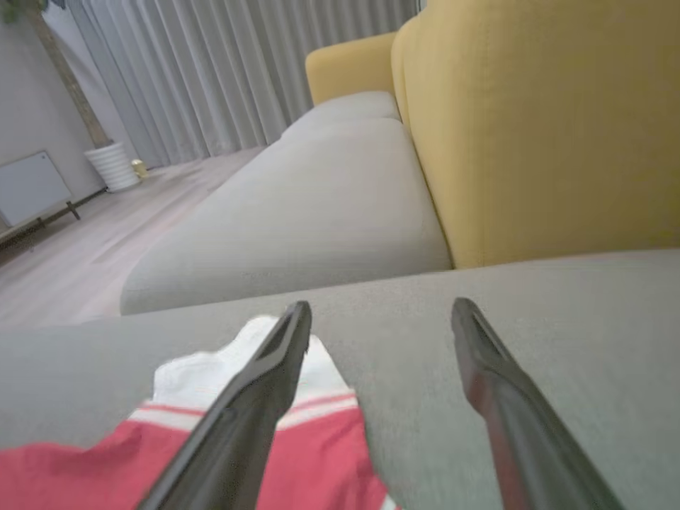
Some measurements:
Taking depth into account, the yellow backrest at pixel (560,120) and the point at (627,137) are 7.8 centimetres apart.
The distance between the lens and the point at (627,137) is 34.7 centimetres.
Between the point at (22,479) and the yellow backrest at pixel (560,120), the more distant from the lens is the yellow backrest at pixel (560,120).
Along the camera's viewing axis, the point at (197,216) is 76.8 centimetres out.
Comparing the point at (82,123) and the point at (74,474), the more distant object is the point at (82,123).
The vector from the point at (81,24) to the point at (197,216) has a length of 386.5 centimetres.
